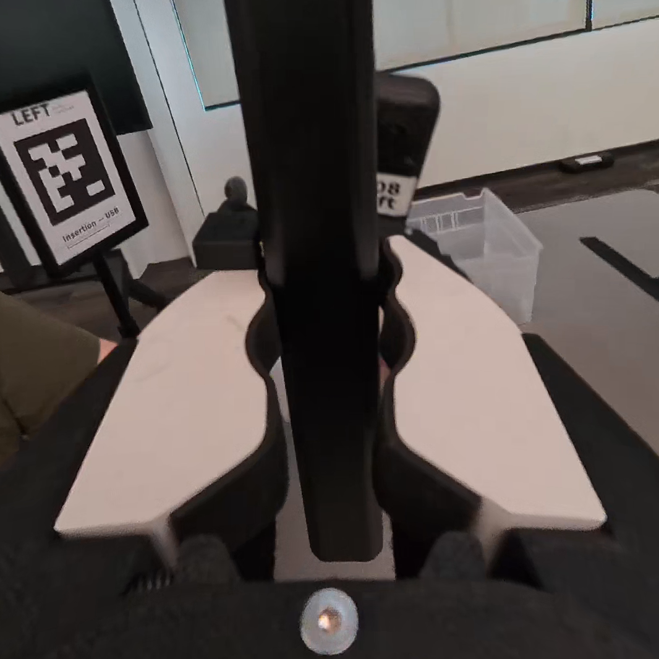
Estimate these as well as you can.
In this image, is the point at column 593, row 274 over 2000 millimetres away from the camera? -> no
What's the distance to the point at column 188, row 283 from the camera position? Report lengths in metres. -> about 2.63 metres
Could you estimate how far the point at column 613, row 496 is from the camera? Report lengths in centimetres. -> about 7 centimetres
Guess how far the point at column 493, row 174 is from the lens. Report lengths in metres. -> about 3.05 metres
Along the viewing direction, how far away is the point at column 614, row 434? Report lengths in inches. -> about 3 inches
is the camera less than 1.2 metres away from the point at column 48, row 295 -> no
